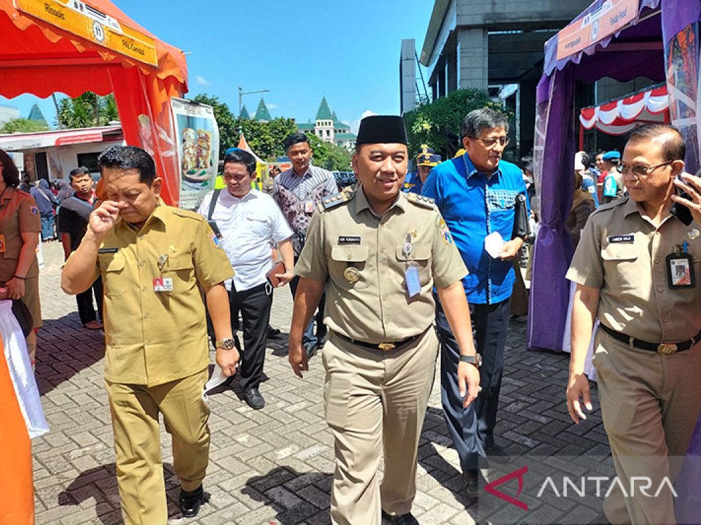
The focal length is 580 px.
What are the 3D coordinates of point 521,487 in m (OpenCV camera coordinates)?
(1.02, 1.34, 3.43)

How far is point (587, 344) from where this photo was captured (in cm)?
260

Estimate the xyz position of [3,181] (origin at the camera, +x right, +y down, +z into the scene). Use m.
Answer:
(-2.92, -0.68, 4.91)

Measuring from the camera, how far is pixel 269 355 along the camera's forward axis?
6.35 metres

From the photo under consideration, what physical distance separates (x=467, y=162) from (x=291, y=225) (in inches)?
112

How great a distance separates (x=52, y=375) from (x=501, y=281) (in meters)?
4.76

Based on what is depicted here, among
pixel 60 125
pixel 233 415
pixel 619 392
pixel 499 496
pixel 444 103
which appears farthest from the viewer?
pixel 60 125

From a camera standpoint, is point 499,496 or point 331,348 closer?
point 331,348

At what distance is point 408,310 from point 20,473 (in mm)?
2061

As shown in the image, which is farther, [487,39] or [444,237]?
[487,39]

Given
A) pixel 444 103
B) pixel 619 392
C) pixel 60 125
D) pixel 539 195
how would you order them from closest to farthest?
pixel 619 392 < pixel 539 195 < pixel 444 103 < pixel 60 125

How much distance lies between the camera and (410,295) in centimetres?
267

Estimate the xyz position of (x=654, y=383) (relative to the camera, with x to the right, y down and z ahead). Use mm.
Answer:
(1289, 513, 2431)

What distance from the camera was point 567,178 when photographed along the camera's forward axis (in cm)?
588

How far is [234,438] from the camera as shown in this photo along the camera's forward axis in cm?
428

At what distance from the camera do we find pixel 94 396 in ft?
17.4

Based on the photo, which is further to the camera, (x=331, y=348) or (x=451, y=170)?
(x=451, y=170)

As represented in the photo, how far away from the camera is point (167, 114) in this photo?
6.19m

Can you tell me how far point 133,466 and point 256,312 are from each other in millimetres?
2229

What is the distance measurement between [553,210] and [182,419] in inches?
170

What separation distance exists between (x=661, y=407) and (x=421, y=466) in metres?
1.70

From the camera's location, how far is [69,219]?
673 centimetres

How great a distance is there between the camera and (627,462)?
2.48 meters
